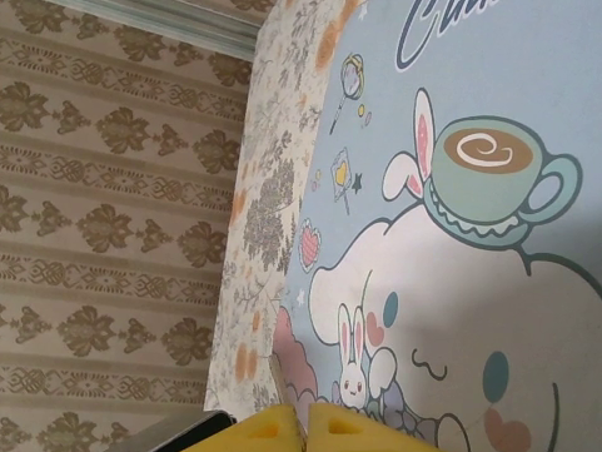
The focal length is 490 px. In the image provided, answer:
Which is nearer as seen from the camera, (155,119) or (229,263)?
(229,263)

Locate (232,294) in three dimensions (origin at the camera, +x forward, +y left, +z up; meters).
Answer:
(0.570, 0.081, -0.081)

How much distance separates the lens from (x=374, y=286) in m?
0.117

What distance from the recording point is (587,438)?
0.063 meters

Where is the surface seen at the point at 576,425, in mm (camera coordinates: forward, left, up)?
(65, -37, -27)

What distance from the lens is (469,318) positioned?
0.087 m

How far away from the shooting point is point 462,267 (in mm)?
91

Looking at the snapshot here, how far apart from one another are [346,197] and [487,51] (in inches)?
2.18

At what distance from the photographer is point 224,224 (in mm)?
733

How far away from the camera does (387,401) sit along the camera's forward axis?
105 millimetres

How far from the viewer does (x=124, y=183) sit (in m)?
0.689

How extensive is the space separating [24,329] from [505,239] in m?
0.684

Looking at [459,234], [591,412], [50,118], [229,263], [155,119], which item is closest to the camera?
[591,412]

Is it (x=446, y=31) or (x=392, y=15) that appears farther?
(x=392, y=15)

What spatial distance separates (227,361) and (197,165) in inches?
12.40

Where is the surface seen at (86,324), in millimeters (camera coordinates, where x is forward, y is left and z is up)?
(651, 289, -134)

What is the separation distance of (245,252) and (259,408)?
0.604ft

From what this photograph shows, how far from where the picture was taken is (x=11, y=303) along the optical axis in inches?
24.52

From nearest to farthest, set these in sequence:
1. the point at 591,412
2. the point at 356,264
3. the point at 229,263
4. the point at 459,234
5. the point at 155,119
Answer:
1. the point at 591,412
2. the point at 459,234
3. the point at 356,264
4. the point at 229,263
5. the point at 155,119

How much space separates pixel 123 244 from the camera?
2.230 ft

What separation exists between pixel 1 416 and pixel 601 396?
719mm

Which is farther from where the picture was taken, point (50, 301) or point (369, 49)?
point (50, 301)

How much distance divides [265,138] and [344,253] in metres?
0.424
